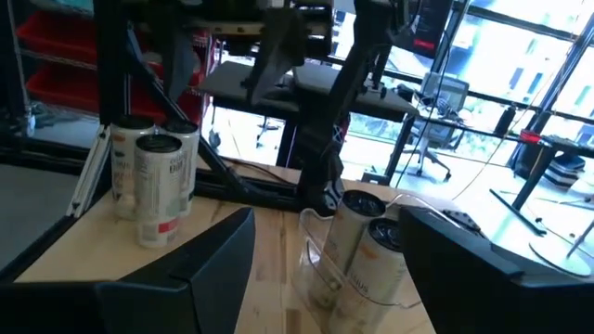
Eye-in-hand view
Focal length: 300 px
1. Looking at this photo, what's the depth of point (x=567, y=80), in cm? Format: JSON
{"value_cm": 322.7}
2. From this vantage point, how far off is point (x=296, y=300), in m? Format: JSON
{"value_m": 0.407}
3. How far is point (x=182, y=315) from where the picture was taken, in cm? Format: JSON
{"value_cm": 5.5}
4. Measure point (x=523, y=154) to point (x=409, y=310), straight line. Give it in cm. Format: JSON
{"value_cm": 366.0}
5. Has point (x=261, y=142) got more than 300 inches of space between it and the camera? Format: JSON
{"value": false}
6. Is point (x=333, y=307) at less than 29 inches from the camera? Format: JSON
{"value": true}
